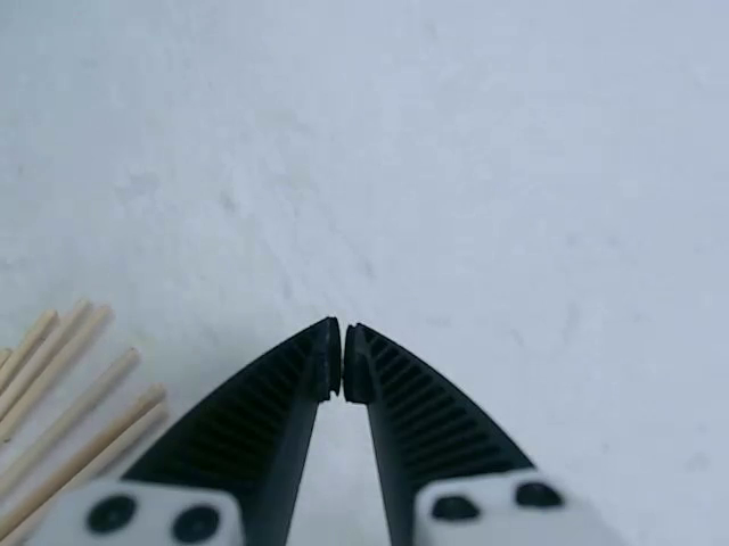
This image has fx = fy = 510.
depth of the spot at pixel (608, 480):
19.3 centimeters
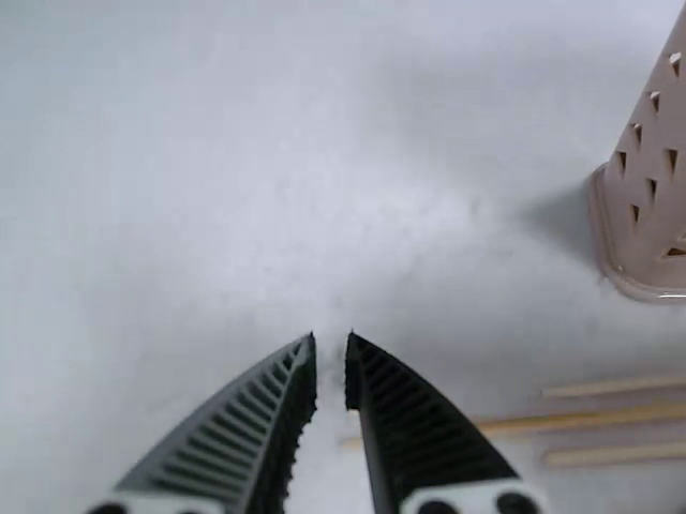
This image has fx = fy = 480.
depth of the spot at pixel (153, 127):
28.0 centimeters
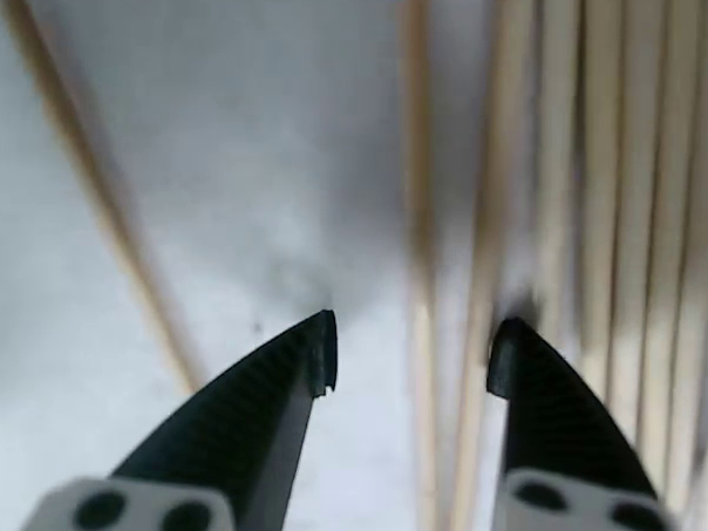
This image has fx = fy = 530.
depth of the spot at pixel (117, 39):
10.4 centimeters
